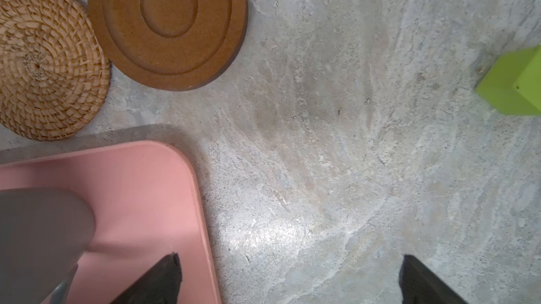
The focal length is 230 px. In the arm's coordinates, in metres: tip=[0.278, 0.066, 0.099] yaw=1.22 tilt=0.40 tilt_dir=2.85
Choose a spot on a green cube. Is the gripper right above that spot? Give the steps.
Green cube: at (530, 77)
Where the gripper would land: (290, 193)
Error right in the image ≈ 0.147 m
Error up in the image ≈ 0.081 m
Image right, in the arm's axes = (cos(yaw), sin(yaw)) = (cos(1.22), sin(1.22)) = (0.344, 0.939)
Image up, in the arm's axes = (-sin(yaw), cos(yaw)) = (-0.939, 0.344)
Move = error right × image right + error up × image up = 0.147 × (0.344, 0.939) + 0.081 × (-0.939, 0.344) = (-0.025, 0.166) m
Goal = tip + move = (0.278, 0.066) + (-0.025, 0.166) = (0.253, 0.232) m
Distance to move = √((-0.025)² + 0.166²) = 0.168 m
Lined up (within 0.02 m)? 0.168 ≥ 0.02, so no
